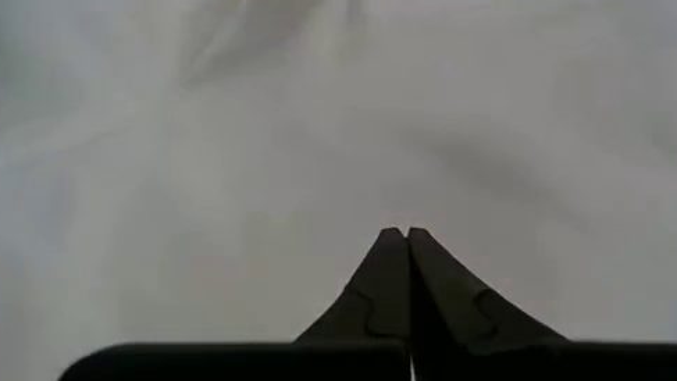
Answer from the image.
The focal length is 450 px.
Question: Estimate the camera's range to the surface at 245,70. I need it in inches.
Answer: 6.9in

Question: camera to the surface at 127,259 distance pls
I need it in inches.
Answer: 8.0in

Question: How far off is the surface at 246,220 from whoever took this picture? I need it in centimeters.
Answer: 18.3cm

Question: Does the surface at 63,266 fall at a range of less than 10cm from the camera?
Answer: No

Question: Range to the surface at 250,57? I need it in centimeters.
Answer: 17.4cm

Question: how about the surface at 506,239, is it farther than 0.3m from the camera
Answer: No

